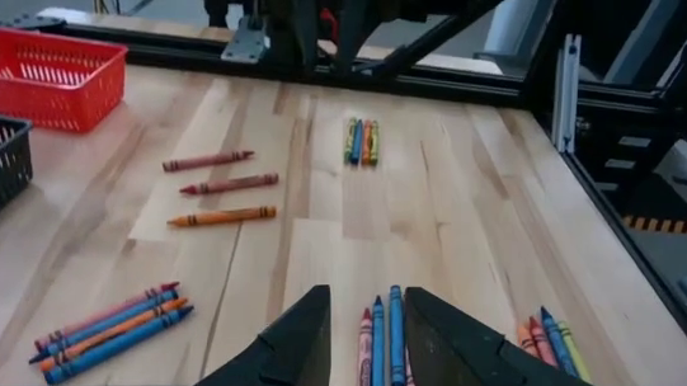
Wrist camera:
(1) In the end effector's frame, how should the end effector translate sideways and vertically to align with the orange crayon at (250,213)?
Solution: 83 millimetres to the left, then 53 millimetres down
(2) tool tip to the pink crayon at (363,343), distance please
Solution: 180 millimetres
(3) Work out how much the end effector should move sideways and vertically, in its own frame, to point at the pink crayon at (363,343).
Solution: 11 millimetres to the right, then 111 millimetres down
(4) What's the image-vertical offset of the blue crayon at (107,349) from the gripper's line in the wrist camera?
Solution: 101 millimetres down
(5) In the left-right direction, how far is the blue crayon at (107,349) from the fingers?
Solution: 151 millimetres to the left
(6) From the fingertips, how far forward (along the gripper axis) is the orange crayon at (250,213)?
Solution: 249 millimetres
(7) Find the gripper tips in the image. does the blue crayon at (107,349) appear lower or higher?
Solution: lower
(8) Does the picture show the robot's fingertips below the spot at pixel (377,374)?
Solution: no
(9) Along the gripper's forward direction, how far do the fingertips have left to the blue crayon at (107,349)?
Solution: 118 millimetres
